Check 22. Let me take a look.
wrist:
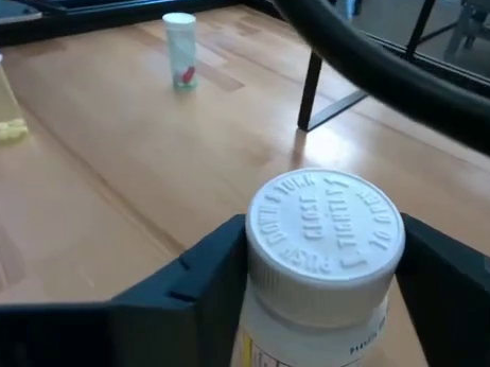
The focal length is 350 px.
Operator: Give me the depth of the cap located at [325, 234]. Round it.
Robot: 0.09 meters
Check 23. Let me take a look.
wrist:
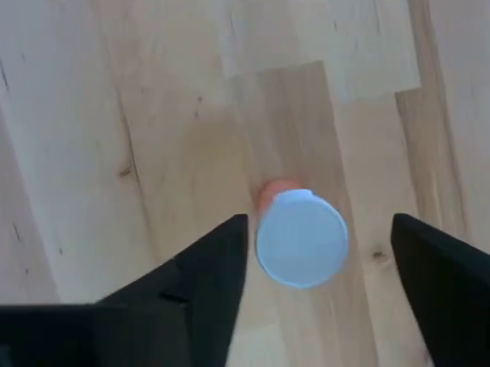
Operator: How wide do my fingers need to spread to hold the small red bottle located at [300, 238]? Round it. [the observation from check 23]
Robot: 0.03 meters
